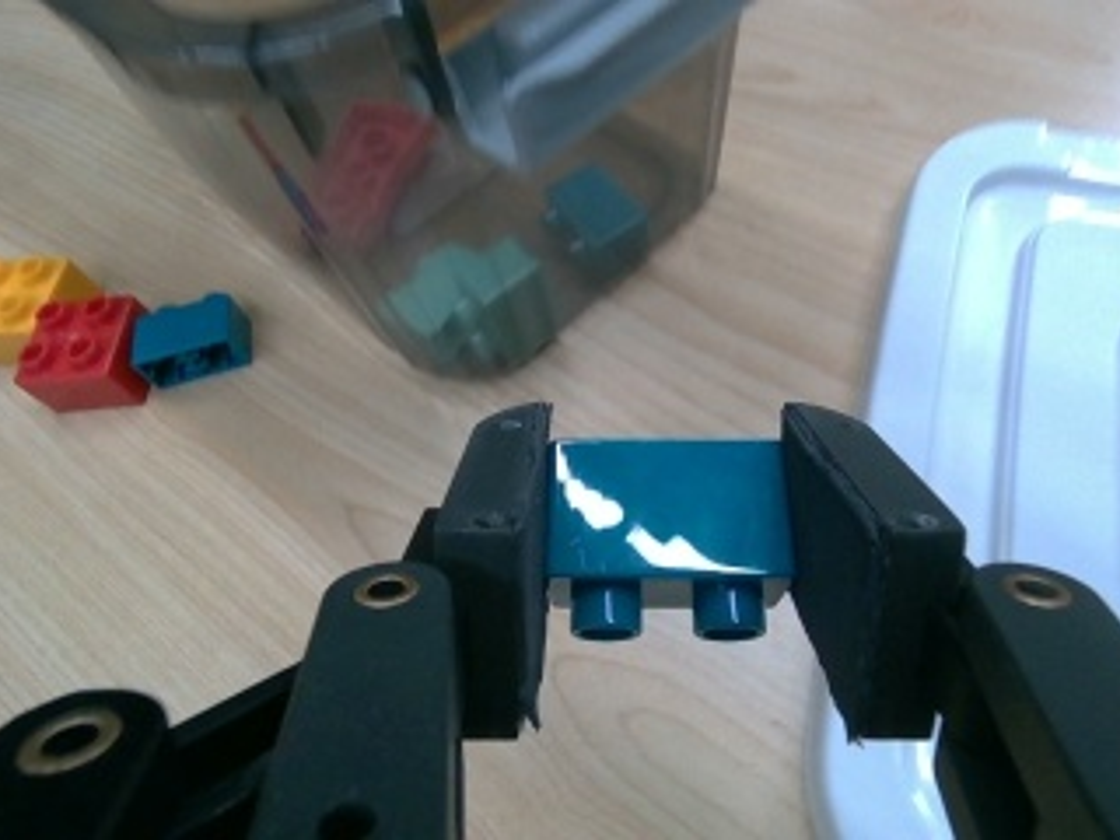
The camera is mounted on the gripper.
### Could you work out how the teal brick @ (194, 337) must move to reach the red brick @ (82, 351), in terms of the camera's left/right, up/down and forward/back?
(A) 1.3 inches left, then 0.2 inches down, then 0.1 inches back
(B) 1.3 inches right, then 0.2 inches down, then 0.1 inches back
A

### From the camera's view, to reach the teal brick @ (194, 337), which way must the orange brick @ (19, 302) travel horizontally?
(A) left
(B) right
B

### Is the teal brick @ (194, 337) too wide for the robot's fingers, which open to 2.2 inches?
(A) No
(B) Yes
A

